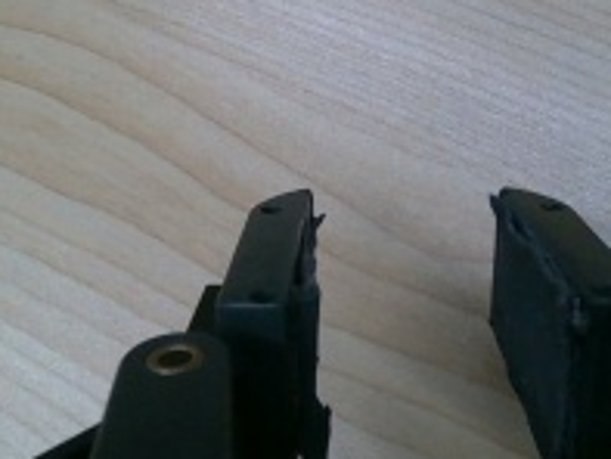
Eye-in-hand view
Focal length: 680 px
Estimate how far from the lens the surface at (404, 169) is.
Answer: 133mm
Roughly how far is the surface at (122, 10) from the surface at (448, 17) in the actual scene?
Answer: 78mm
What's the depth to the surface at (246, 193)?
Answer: 140mm
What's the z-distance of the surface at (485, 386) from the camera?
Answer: 119mm
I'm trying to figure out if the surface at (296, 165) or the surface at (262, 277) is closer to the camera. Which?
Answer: the surface at (262, 277)
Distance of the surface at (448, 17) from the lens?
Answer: 140mm
